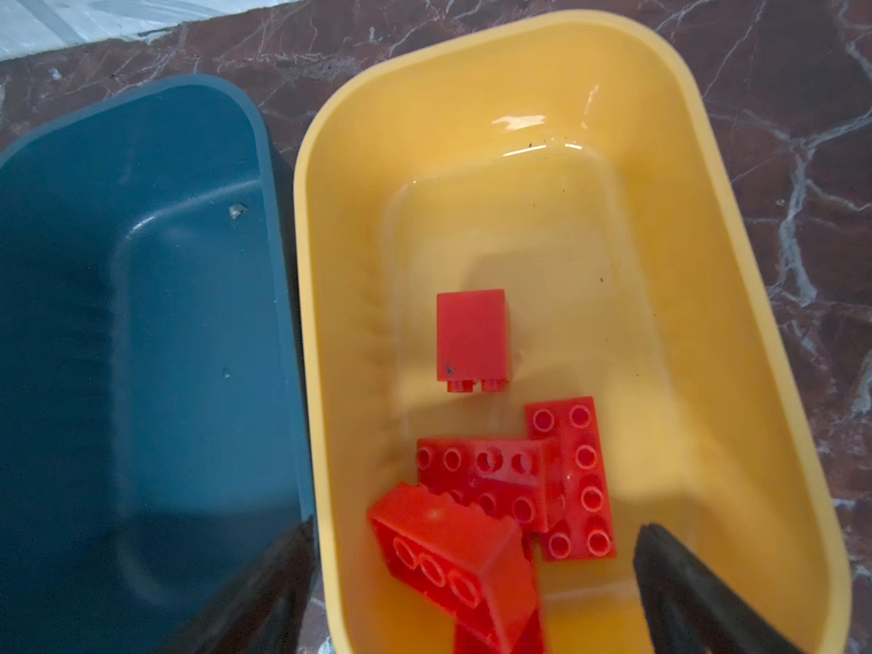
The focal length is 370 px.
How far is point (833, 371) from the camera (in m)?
0.175
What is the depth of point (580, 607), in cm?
16.5
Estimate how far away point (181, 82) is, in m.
0.175
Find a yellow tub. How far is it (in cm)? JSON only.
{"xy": [513, 162], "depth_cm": 20.8}
